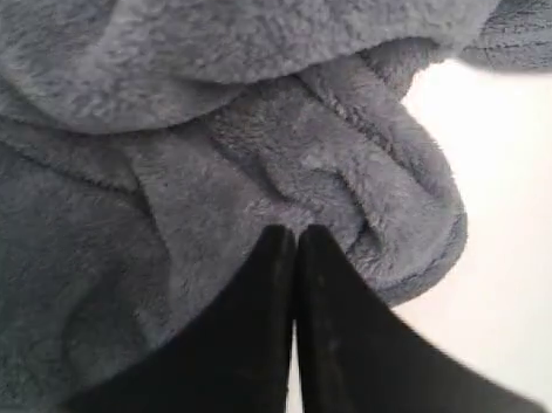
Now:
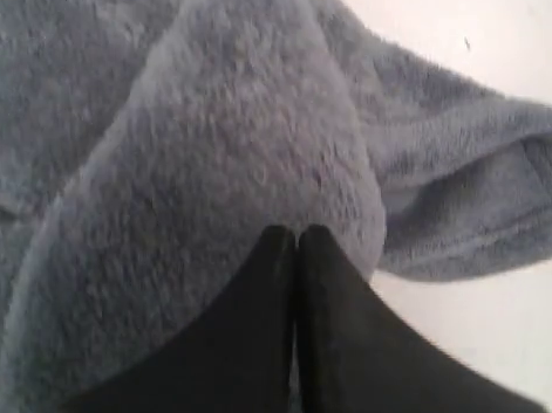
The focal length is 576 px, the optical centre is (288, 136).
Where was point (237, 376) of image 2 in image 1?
on the gripper
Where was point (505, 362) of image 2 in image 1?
out of view
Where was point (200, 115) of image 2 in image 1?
out of view
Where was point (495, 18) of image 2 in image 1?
out of view
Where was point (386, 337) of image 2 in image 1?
on the gripper
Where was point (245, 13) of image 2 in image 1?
out of view
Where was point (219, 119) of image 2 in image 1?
out of view
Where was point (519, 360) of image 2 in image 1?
out of view
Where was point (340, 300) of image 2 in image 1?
on the gripper
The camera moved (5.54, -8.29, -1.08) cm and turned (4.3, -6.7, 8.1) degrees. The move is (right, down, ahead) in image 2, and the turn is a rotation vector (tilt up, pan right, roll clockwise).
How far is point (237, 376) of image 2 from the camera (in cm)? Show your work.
Match in image 1: it moves with the camera, so can't triangulate
Depth by eye ≈ 6.3 cm
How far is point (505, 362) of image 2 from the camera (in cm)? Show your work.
Match in image 1: out of view, so can't triangulate
Depth by eye ≈ 23.4 cm
